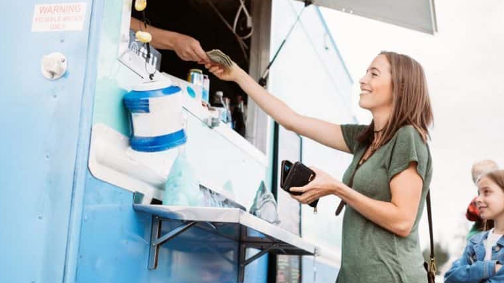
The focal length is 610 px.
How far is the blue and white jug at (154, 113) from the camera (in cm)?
200.6
